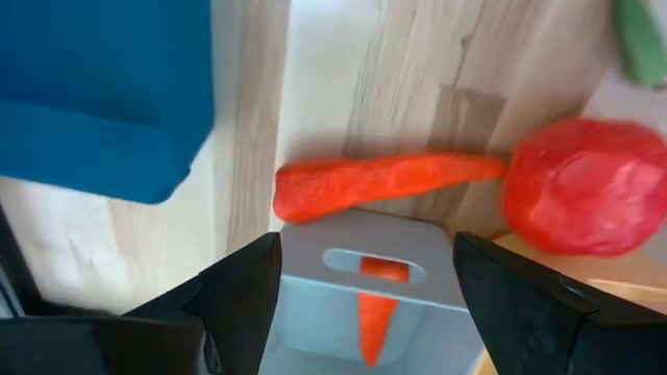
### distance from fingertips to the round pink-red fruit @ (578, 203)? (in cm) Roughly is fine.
12 cm.

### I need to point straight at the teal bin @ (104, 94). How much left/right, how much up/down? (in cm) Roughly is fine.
17 cm to the left; 4 cm up.

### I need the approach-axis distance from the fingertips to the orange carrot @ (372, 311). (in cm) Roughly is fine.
12 cm.

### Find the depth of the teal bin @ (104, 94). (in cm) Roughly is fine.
22 cm.

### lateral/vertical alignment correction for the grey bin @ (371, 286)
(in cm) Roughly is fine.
1 cm to the right; 5 cm down.

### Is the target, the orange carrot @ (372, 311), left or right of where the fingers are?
Right.

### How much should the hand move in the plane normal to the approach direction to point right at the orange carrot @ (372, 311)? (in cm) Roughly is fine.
2 cm to the right; 12 cm down.

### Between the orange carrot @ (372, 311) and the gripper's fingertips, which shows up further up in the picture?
The gripper's fingertips.

